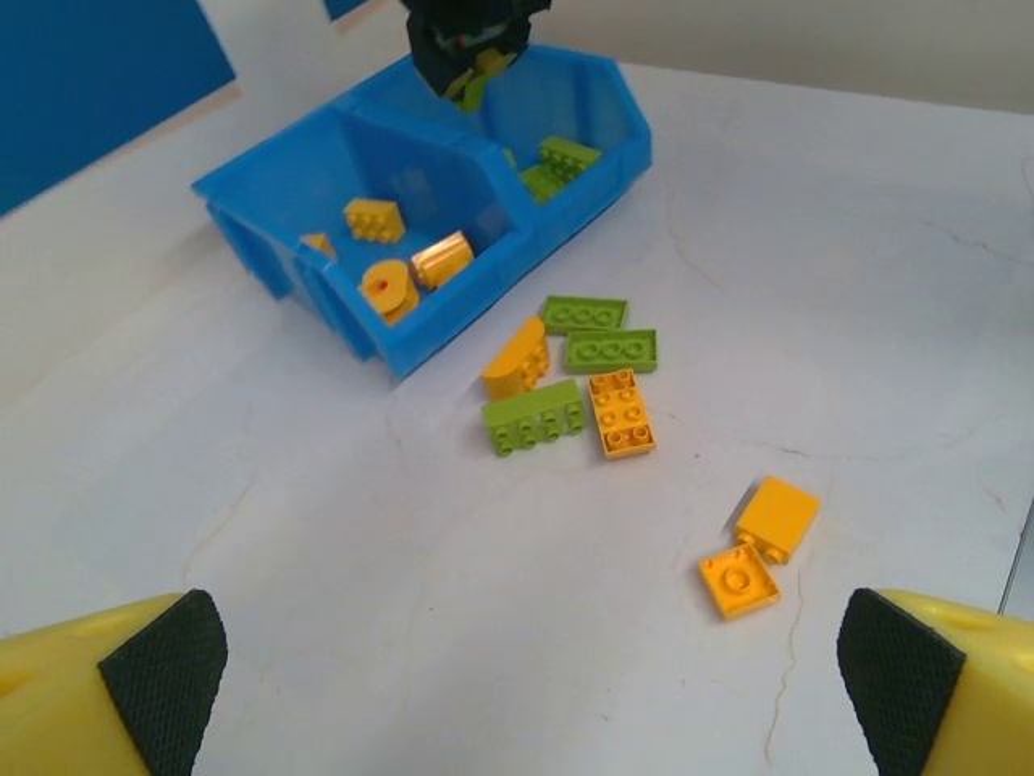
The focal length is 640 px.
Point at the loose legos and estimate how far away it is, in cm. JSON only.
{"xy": [574, 388], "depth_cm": 40.9}
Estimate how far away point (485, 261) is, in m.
0.472
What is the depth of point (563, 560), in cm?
36.8
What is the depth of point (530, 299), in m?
0.516
